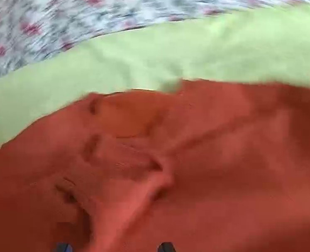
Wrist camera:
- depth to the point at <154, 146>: 10.8 inches.
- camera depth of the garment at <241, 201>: 7.0 inches.
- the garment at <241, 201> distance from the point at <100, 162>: 6.0 inches.
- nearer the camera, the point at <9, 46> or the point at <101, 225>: The point at <101, 225>.
